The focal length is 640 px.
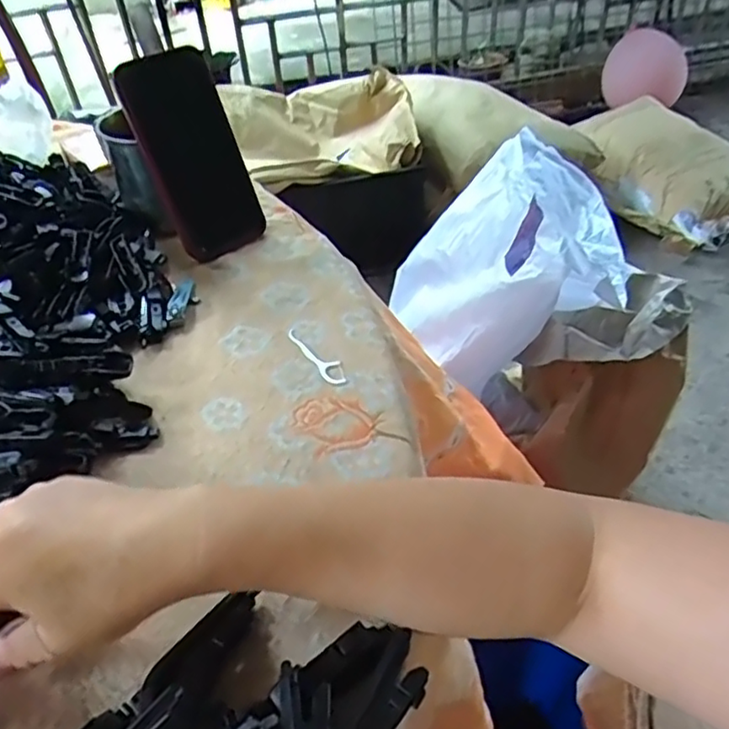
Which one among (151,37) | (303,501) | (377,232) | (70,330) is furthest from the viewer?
(151,37)

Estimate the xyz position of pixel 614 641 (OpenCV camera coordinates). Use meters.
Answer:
(0.115, 0.127, 0.292)

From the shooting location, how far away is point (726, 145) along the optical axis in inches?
85.73

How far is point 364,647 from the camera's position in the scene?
11.28 inches

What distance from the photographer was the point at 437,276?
104.7cm

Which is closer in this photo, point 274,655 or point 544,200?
point 274,655

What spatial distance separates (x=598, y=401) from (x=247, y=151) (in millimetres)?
1431

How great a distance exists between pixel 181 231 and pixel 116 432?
0.698ft

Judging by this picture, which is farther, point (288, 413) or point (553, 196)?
point (553, 196)

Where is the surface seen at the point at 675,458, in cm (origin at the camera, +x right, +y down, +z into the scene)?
(67.0, 20.2, 137.3)

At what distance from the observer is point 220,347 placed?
0.469m

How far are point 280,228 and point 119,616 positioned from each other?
39.7 cm

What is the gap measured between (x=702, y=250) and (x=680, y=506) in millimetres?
940

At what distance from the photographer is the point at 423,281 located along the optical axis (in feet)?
3.630

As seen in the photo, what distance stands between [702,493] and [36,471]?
1330mm

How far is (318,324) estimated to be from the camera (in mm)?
482

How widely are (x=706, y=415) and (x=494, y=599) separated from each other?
4.579 ft

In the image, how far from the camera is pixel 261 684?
297 millimetres

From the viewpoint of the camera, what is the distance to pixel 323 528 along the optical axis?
0.281 m

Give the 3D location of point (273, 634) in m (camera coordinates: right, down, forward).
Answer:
(-0.045, 0.132, 0.312)

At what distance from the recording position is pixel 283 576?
0.279 meters

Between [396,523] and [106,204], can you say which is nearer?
[396,523]

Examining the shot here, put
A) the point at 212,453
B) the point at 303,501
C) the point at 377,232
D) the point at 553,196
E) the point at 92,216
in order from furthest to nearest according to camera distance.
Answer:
the point at 377,232, the point at 553,196, the point at 92,216, the point at 212,453, the point at 303,501
